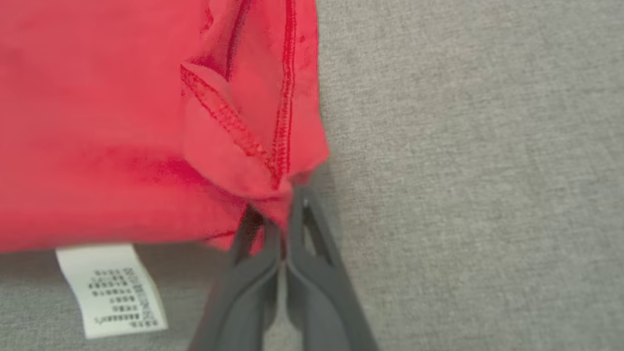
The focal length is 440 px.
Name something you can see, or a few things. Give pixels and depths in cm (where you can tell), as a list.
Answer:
- white care label (113, 290): 13.8 cm
- bunched red hem (246, 161)

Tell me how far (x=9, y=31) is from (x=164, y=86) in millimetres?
148

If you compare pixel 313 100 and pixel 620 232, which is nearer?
pixel 620 232

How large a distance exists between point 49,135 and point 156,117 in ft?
0.18

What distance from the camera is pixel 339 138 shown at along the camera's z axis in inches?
7.08

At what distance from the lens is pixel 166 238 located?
154 millimetres

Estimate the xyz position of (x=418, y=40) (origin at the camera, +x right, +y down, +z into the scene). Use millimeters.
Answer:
(47, -60, 196)

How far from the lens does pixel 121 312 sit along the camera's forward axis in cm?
13.8

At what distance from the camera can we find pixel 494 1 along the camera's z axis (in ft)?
0.66

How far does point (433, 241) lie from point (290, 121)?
0.233ft

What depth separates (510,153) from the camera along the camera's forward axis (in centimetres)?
16.4

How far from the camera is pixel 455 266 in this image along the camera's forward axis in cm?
15.0

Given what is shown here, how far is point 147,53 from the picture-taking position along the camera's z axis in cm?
22.2

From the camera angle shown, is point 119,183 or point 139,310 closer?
point 139,310

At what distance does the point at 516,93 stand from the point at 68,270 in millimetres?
175

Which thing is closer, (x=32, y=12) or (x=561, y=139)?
(x=561, y=139)

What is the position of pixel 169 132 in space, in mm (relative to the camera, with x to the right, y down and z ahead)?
(-61, -19, 186)

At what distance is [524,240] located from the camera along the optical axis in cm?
14.9
